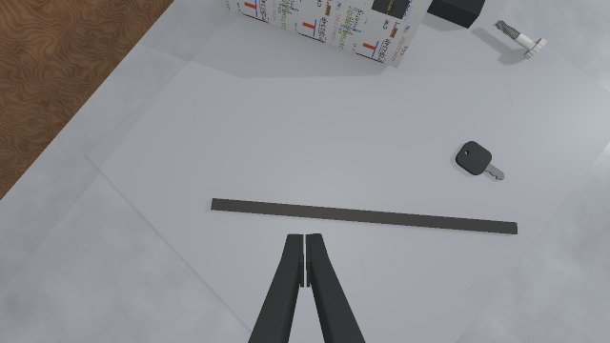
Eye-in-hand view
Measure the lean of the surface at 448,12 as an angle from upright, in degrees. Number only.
0

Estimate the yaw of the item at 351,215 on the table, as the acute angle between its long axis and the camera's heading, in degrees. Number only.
85

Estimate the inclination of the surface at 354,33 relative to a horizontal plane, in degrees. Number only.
75

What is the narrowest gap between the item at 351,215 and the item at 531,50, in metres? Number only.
0.160

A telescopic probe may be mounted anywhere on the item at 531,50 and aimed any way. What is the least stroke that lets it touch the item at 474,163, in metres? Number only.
0.102

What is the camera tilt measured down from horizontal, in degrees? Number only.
79

